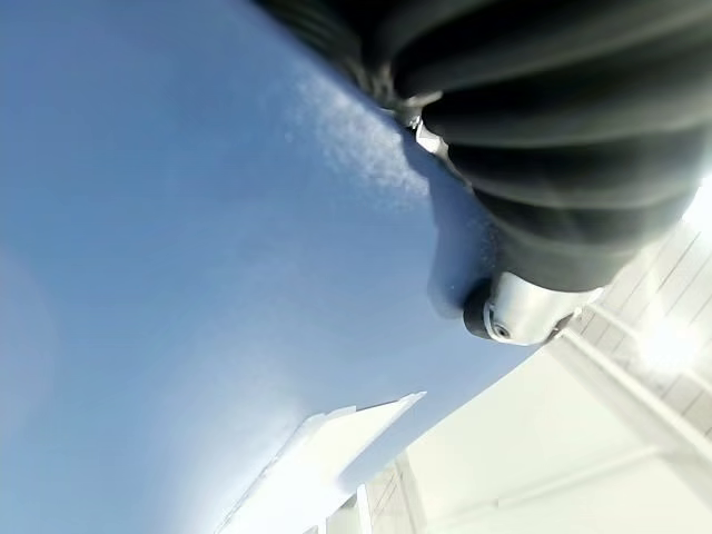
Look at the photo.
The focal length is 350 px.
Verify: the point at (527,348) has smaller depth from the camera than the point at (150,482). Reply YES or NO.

NO.

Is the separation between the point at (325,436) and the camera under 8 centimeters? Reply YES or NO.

NO.

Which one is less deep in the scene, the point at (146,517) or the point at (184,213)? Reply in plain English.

Of the point at (146,517) and the point at (184,213), nearest the camera position is the point at (184,213).

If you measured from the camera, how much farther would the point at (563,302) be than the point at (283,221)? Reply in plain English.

With the point at (283,221) set to zero depth, the point at (563,302) sits at 2.4 centimeters.

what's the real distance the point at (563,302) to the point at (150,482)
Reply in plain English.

Measured point to point, the point at (563,302) and the point at (150,482) are 12.7 centimeters apart.

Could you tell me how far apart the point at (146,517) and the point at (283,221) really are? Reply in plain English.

Measured point to point, the point at (146,517) and the point at (283,221) are 11.2 centimeters apart.

